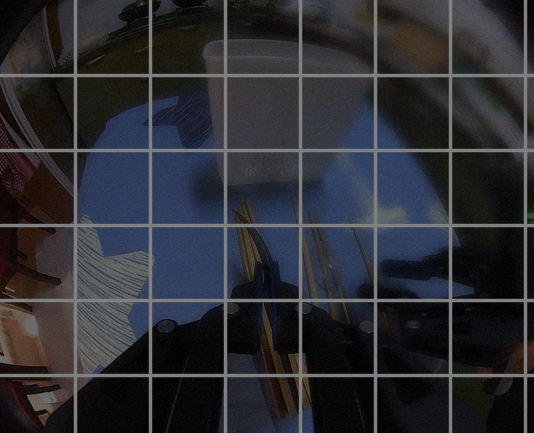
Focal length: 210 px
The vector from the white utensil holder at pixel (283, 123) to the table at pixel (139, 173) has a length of 0.20 m.
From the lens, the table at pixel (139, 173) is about 0.24 m away.
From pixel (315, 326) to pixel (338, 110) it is 0.17 m.
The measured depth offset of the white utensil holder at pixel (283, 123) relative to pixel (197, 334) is 0.10 m.
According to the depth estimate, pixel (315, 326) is 0.07 m from the camera.
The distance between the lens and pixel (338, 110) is 0.15 m.
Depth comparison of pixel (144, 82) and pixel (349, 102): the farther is pixel (144, 82).
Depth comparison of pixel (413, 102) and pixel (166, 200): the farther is pixel (413, 102).
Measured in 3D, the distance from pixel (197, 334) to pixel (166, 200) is 0.20 m.
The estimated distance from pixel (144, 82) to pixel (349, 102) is 1.49 m.
